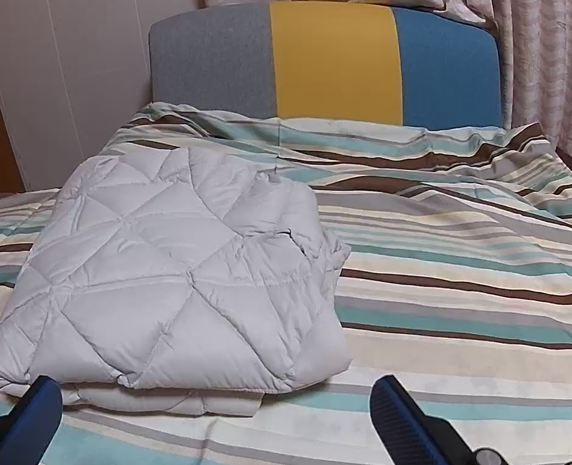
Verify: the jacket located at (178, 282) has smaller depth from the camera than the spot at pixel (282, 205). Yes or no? Yes.
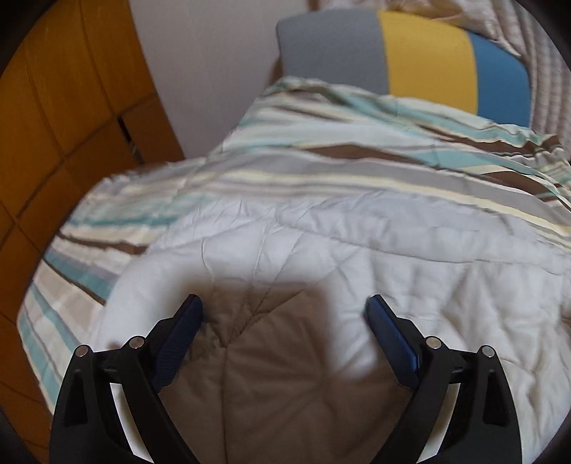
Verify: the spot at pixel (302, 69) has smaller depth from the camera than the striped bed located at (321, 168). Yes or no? No.
